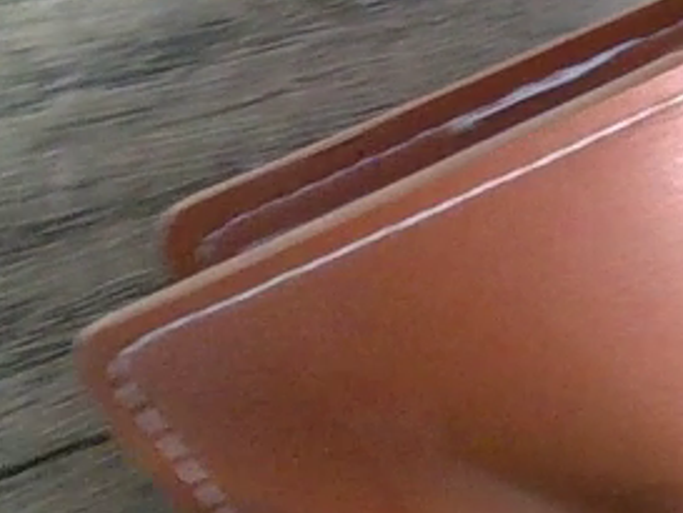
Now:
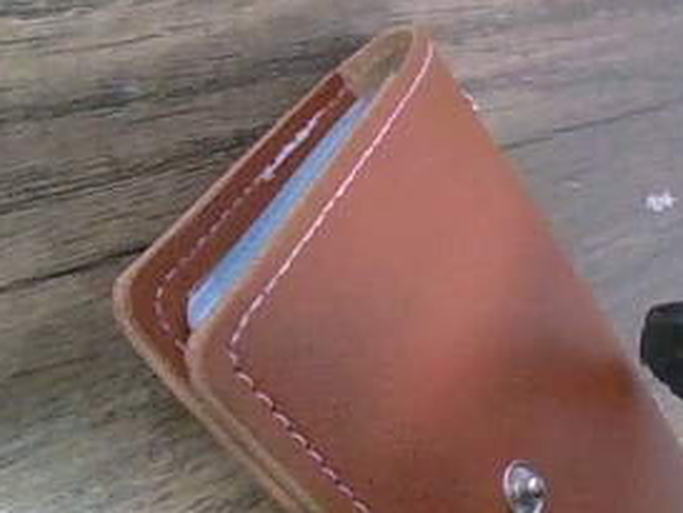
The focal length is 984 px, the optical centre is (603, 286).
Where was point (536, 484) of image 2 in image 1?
moved
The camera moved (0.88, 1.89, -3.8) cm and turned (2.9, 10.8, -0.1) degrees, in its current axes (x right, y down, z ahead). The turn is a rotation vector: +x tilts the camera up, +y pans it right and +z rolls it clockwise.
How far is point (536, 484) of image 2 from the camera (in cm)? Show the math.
Match in image 1: it moved, so can't triangulate
Depth ≈ 14.1 cm
